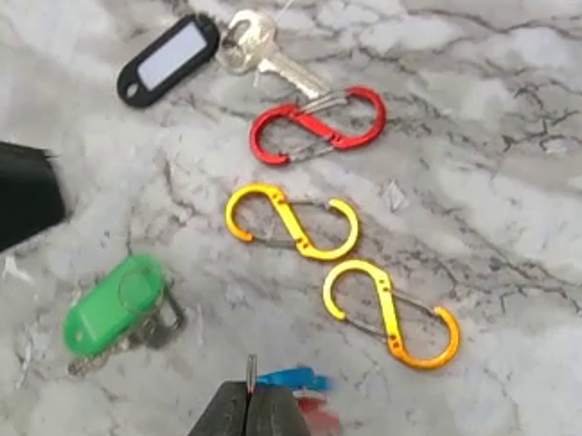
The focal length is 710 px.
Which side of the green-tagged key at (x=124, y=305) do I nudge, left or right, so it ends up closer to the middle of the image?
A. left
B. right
A
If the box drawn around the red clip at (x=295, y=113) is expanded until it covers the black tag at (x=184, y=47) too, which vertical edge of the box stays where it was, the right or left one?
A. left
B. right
B
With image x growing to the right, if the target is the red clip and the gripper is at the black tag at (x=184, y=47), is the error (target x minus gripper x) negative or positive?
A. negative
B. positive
B
